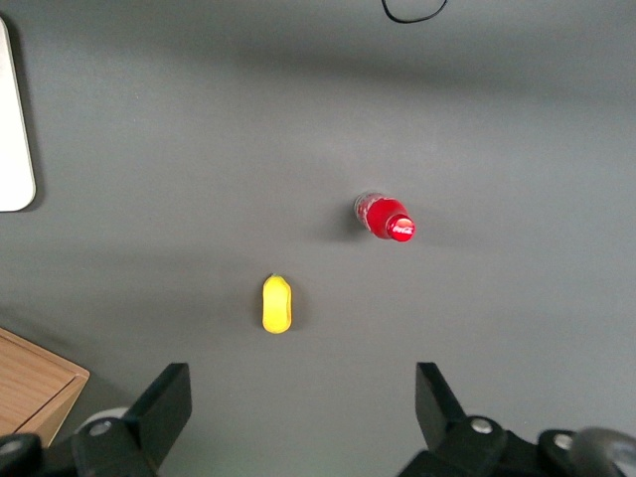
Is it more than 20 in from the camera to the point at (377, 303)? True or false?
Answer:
true
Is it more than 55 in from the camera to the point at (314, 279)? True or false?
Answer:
false
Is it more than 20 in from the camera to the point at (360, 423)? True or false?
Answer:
true
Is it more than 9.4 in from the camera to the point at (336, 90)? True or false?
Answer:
true
